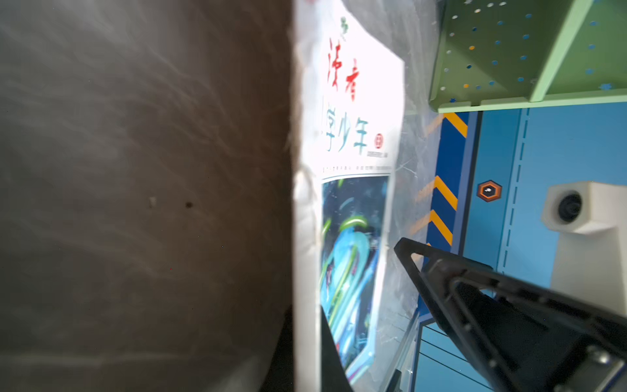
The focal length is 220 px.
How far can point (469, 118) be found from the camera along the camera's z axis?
1.727 feet

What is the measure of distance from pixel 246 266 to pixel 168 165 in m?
0.048

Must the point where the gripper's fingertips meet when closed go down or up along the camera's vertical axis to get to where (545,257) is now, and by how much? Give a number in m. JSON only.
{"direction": "down", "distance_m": 0.077}

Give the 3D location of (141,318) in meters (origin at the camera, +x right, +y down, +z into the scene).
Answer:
(-0.047, 0.033, 0.063)

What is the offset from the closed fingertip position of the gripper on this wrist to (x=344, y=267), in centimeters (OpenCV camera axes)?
(2.6, -0.4, 5.3)

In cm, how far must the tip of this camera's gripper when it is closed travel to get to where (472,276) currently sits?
9.4

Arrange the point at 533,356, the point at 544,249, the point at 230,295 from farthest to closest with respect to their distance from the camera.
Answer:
the point at 544,249, the point at 533,356, the point at 230,295

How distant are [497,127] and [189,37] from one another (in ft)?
2.122

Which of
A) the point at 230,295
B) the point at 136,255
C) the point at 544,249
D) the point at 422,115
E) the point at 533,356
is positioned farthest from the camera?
the point at 544,249

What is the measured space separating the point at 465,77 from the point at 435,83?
39 millimetres

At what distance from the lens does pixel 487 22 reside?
1.087 ft

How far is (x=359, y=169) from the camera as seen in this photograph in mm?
140

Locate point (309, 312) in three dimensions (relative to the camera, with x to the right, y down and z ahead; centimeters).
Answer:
(0.1, 3.9, 7.7)

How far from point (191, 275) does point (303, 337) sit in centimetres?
4.1

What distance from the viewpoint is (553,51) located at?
0.213 m

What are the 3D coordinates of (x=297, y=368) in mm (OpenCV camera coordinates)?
(-2, 47, 62)

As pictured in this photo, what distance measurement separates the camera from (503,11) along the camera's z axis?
323 mm

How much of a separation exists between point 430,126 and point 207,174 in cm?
41.6

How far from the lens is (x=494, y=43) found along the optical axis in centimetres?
32.0

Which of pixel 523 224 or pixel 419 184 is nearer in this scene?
pixel 419 184

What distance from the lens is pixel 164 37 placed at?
58 mm

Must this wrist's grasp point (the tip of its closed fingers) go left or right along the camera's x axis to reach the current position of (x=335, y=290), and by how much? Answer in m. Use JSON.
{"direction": "right", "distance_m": 0.020}

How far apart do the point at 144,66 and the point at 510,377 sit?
181 mm

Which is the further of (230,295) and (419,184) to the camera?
(419,184)

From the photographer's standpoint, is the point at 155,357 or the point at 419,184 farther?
the point at 419,184

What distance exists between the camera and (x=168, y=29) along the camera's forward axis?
0.058 m

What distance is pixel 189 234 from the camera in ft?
0.230
